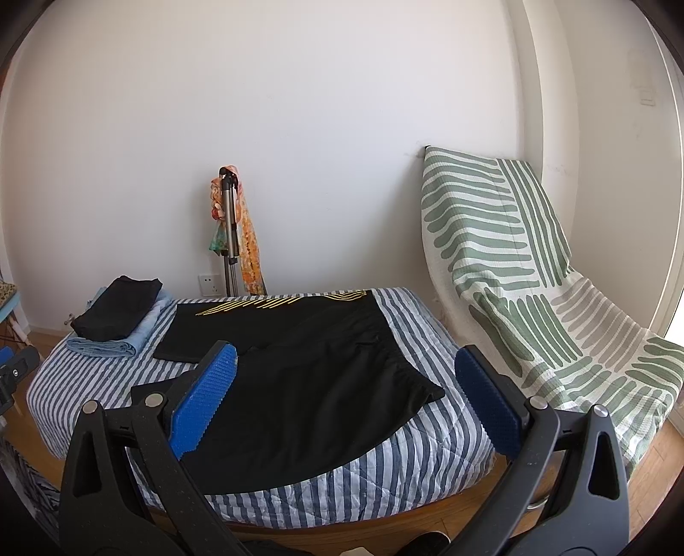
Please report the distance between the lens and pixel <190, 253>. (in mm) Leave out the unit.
836

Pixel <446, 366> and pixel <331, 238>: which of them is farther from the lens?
pixel <331, 238>

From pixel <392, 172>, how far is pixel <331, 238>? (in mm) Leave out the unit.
308

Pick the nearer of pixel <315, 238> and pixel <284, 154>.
pixel <284, 154>

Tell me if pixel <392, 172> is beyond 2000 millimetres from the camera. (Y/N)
N

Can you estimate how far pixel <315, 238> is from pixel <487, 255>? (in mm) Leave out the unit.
556

